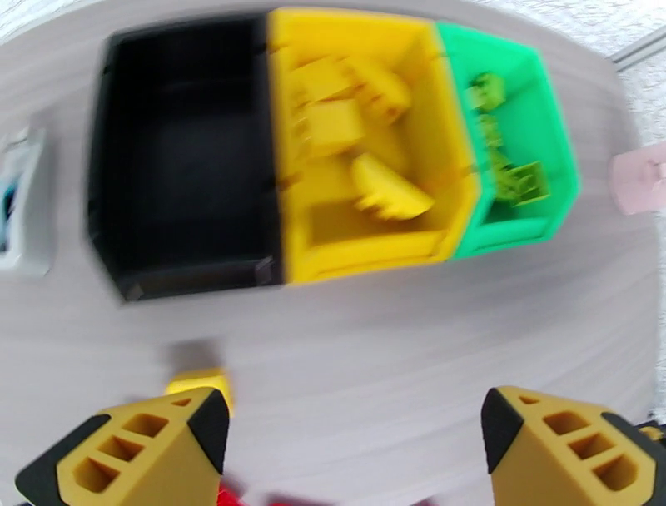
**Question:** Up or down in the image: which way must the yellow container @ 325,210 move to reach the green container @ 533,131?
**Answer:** Up

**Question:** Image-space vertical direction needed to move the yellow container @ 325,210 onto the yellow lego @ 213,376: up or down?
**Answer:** Down

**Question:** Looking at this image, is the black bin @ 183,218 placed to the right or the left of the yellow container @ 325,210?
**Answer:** Left

